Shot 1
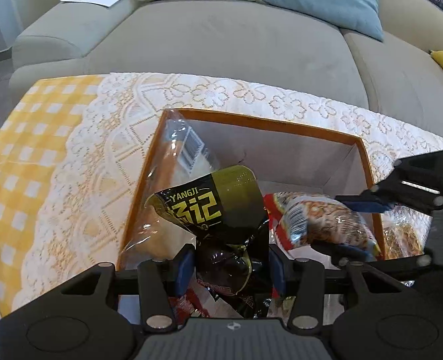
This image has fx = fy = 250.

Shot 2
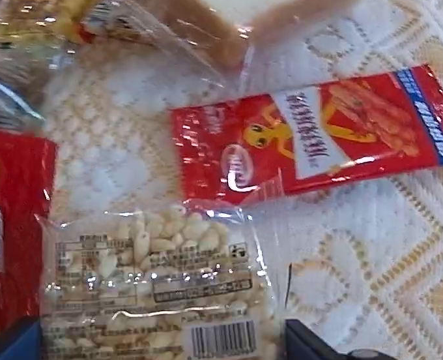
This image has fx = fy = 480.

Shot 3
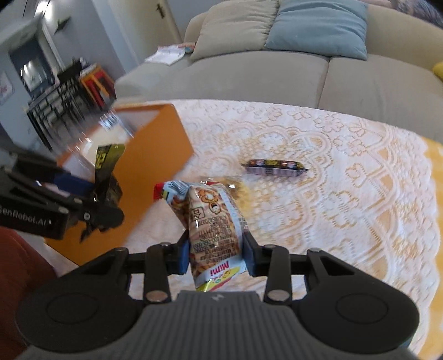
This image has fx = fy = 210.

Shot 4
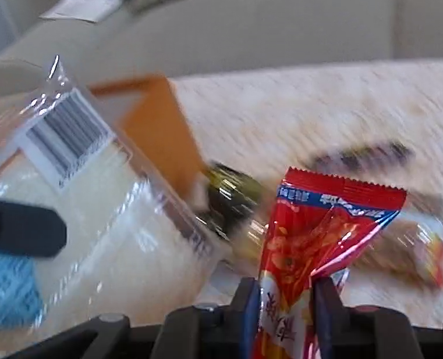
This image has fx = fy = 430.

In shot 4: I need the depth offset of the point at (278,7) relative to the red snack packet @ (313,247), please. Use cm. 65.2 cm more distance.
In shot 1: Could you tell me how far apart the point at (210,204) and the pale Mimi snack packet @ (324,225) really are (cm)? approx 8.8 cm
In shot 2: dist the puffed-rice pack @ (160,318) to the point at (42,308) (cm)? Approximately 3.2 cm.
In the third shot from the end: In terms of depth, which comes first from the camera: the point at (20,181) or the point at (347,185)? It's the point at (20,181).
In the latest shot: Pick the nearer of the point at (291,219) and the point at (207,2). The point at (291,219).
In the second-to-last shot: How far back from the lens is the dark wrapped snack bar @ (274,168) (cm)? Roughly 30.1 cm from the viewpoint.
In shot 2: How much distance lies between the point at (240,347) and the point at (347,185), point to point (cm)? Roughly 11.9 cm.
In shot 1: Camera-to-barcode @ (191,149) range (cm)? Its depth is about 23.0 cm.
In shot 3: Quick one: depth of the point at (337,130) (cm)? Maybe 34.6 cm.
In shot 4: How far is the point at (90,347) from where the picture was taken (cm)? Depth: 7.9 cm.
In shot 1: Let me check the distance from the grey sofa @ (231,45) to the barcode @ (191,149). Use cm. It comes to 41.5 cm.
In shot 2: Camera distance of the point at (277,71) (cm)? 25.8 cm from the camera.
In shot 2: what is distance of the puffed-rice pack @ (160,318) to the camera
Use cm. 12.4 cm or so.
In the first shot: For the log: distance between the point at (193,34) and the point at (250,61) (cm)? I get 17.4 cm.
